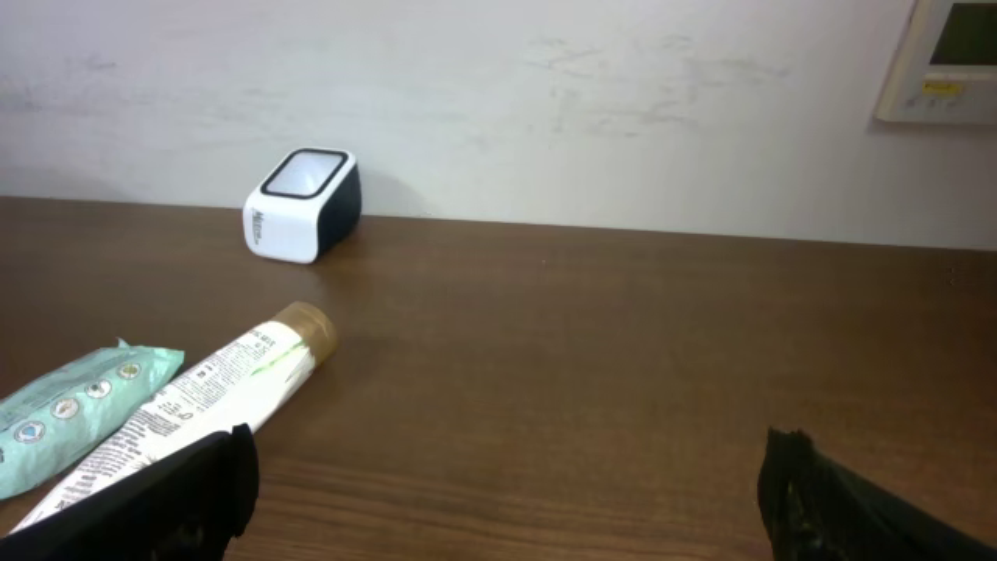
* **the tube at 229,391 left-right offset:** Left by 6.4 in.
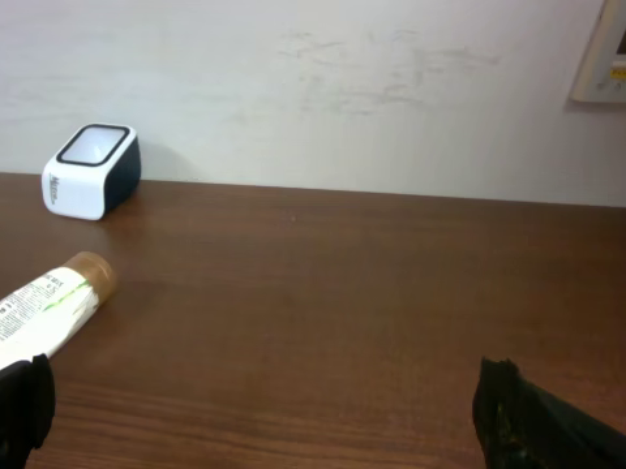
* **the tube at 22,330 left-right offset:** Left by 6.5 in.
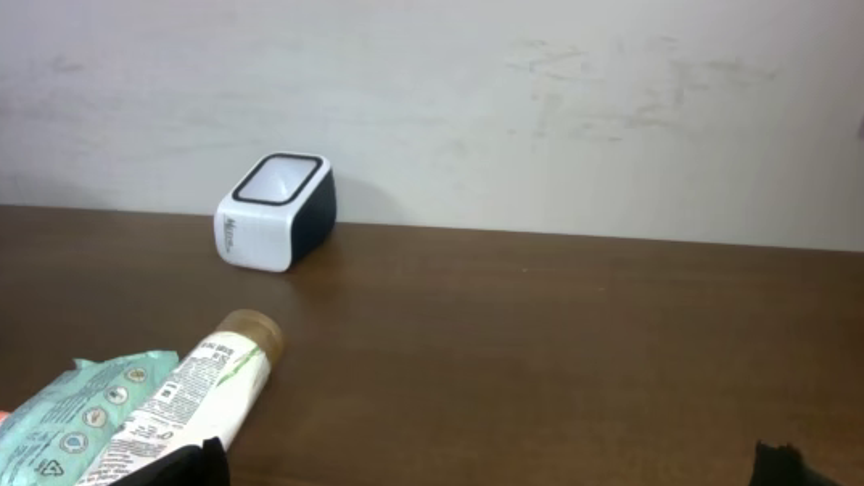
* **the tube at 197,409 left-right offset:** Left by 6.4 in.
